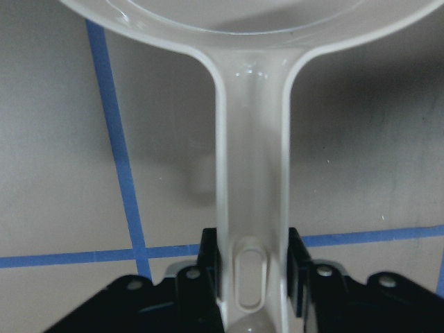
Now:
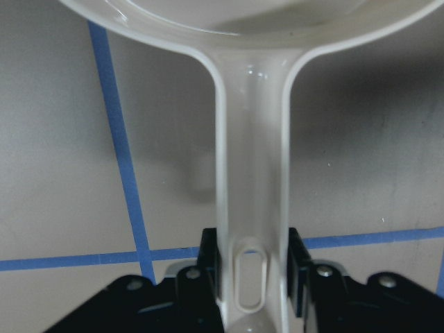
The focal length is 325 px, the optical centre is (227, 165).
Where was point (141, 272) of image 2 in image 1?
[137, 270]
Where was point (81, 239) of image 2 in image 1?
[76, 236]
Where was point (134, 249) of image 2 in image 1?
[130, 246]
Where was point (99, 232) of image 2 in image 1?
[94, 229]
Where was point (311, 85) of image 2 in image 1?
[310, 80]
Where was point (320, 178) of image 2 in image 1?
[319, 175]
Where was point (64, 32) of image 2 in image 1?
[60, 24]
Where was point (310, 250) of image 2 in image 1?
[309, 249]
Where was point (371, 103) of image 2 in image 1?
[371, 98]
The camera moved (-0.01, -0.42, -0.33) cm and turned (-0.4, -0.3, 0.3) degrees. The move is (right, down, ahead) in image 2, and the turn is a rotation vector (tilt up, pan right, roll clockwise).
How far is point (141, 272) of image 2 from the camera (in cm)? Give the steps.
Match in image 1: (137, 270)
Lens distortion: small
Without the rotation = (137, 270) rotated by (0.4, 0.3, -0.3) degrees = (140, 268)
Disparity in y = 268 - 272 = -4 px, too small to triangulate
Depth: about 25.3 cm
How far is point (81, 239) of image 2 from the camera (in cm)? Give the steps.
Match in image 1: (76, 236)
Lens distortion: small
Without the rotation = (76, 236) rotated by (0.4, 0.3, -0.3) degrees = (79, 234)
Disparity in y = 234 - 239 = -5 px, too small to triangulate
Depth: about 24.1 cm
